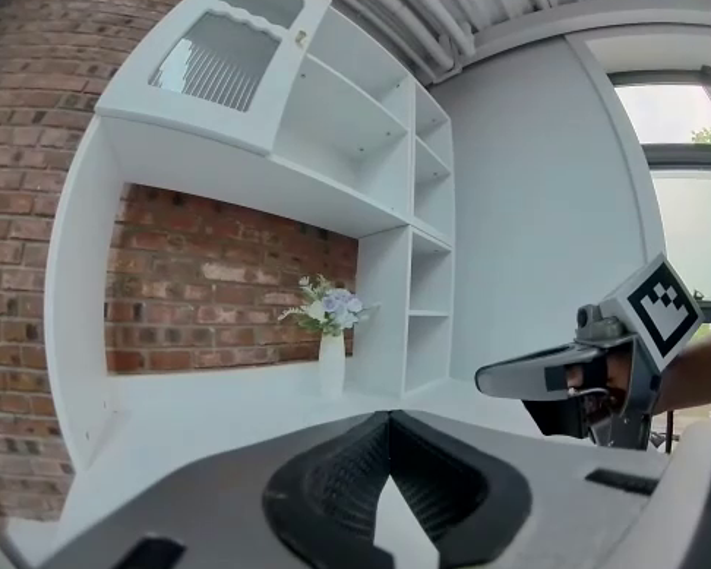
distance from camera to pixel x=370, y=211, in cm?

approx. 56.6cm

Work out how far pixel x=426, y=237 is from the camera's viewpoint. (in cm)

approx. 68.2cm

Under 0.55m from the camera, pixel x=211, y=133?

yes

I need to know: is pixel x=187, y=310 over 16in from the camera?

yes

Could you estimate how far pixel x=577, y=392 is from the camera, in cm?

approx. 10.3cm

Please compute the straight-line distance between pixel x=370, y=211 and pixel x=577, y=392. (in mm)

approx. 549mm

